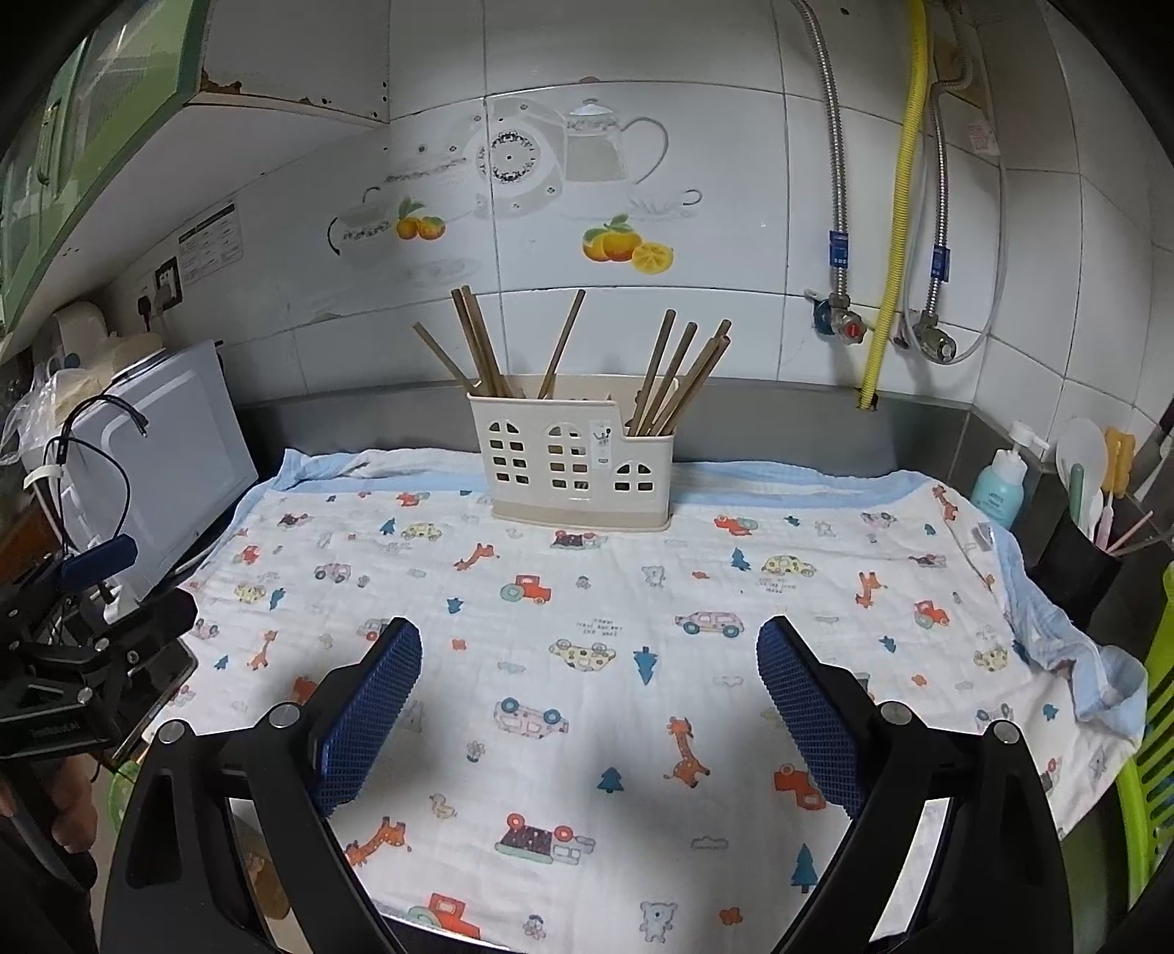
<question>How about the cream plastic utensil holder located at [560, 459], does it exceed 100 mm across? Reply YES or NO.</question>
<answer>YES</answer>
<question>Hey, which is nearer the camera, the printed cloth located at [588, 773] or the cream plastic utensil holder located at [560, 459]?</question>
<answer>the printed cloth</answer>
